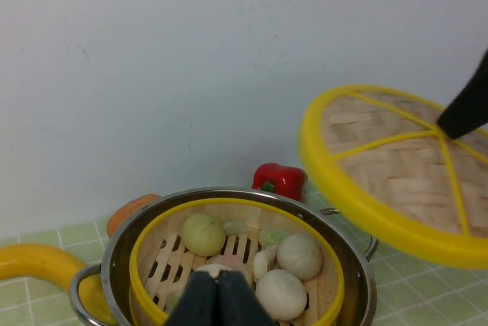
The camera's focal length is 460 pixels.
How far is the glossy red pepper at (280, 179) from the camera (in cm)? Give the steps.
True size ≈ 7.1 cm
Opposite edges: (255, 172), (304, 186)
Apparent size = √((304 − 255)² + (186 − 172)²) = 51 px
Depth = focal length × true size / apparent size = 460 × 7.1 / 51 = 64.0 cm
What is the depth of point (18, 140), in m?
0.519
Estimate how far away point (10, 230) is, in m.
0.581
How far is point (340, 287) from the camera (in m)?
0.434
